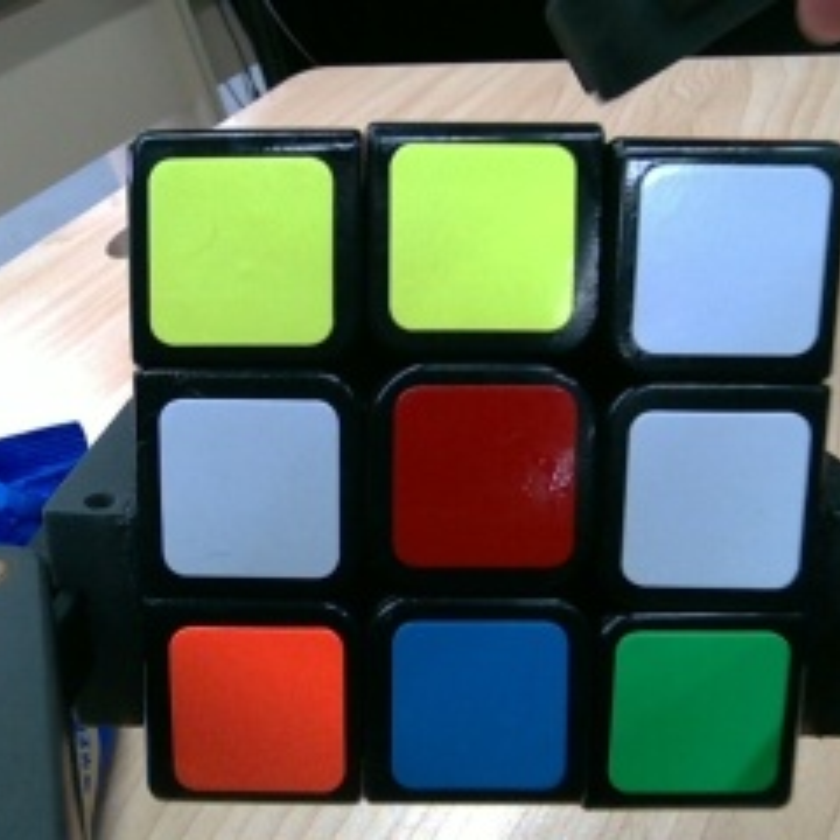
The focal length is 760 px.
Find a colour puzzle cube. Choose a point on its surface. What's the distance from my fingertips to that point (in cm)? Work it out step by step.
Where the fingertips would meet: pixel (420, 470), depth ≈ 11.4 cm
Colour puzzle cube: pixel (484, 323), depth ≈ 6.6 cm
Ahead = object depth - fingertip depth = 6.6 - 11.4 = -4.8 cm
Right of the fingertips ≈ 0.2 cm
Down from the fingertips ≈ -1.6 cm
Distance = √(ahead² + right² + down²) = √((-4.8)² + 0.2² + (-1.6)²) = 5.1 cm
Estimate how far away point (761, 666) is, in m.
0.070
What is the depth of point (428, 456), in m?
0.068
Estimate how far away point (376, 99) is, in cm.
52.2
